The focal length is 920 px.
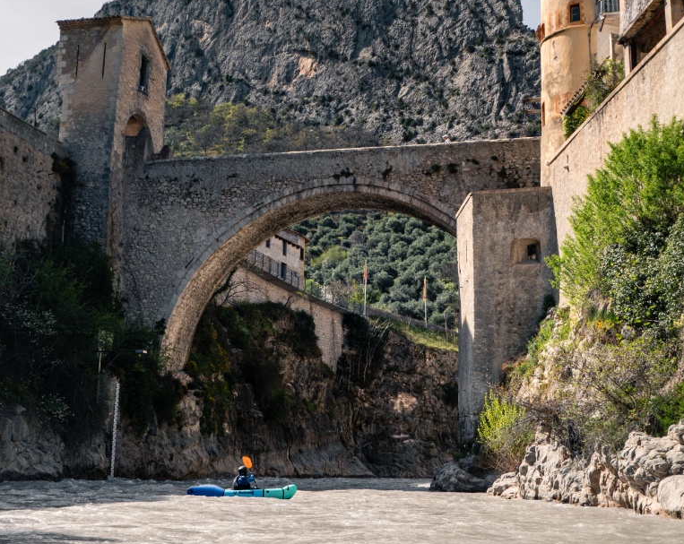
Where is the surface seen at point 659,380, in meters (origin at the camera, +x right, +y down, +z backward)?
(3.68, 1.26, -10.54)

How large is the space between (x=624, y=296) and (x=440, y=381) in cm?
2580

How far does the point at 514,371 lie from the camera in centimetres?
1669

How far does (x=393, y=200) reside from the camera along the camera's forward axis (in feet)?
71.1

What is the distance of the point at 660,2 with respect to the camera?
15.1m

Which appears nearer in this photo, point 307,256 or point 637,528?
point 637,528

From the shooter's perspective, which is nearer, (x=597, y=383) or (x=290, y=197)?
(x=597, y=383)

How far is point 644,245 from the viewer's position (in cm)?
1214

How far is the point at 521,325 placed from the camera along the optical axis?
1745 centimetres

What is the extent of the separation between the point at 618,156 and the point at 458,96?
46.0 meters

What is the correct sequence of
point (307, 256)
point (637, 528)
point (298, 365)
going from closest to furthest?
point (637, 528) → point (298, 365) → point (307, 256)

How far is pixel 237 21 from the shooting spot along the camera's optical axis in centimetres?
6909

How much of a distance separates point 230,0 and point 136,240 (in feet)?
169

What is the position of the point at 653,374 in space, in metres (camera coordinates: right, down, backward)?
(3.64, 1.20, -10.62)

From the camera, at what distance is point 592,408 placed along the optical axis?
1133cm

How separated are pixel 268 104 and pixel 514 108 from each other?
18.3 m

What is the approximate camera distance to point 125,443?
20.7 m

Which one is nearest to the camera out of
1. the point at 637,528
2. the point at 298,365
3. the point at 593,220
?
the point at 637,528

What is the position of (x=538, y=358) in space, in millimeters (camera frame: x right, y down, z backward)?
(3368, 1493, -15704)

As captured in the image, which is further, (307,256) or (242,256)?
(307,256)

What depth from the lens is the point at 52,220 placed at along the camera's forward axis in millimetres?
21780

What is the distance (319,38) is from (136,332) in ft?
159

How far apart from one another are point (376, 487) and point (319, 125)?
43.9 meters
